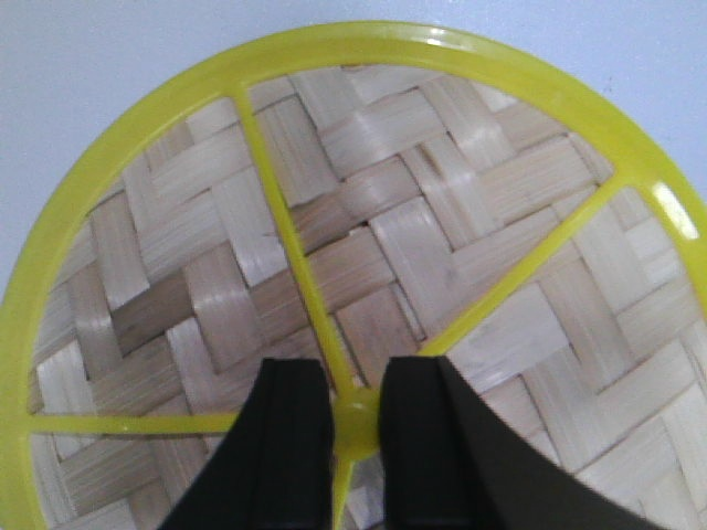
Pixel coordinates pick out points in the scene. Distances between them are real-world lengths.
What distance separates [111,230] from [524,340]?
0.108 metres

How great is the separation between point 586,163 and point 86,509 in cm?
15.0

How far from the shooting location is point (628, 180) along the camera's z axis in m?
0.142

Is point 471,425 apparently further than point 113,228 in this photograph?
No

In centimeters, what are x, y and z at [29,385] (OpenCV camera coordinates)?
(-8.1, 3.4, 13.9)

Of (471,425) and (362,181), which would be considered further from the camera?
(362,181)

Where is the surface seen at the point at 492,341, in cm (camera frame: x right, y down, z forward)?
(3.3, 2.1, 12.6)

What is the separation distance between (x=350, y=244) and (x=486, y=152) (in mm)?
43

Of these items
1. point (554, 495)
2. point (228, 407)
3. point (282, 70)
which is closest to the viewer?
point (554, 495)

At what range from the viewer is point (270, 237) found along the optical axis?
0.134 meters

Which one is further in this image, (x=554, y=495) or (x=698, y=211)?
(x=698, y=211)

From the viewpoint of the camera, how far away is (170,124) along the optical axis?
0.487 ft

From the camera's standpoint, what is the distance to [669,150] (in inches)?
11.00

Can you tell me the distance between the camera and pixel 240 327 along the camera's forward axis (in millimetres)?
130

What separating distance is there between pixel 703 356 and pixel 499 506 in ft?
0.314

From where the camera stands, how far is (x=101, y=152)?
14.8 cm

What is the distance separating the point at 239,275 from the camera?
13.3 centimetres

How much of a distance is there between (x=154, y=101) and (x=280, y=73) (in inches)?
1.38

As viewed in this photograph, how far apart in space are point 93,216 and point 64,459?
6.1cm

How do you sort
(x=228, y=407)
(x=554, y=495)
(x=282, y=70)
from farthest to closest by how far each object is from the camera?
(x=282, y=70), (x=228, y=407), (x=554, y=495)

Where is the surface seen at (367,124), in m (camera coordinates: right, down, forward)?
(0.005, -0.033, 0.142)

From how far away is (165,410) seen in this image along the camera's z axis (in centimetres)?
12.9

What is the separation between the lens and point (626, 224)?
139mm
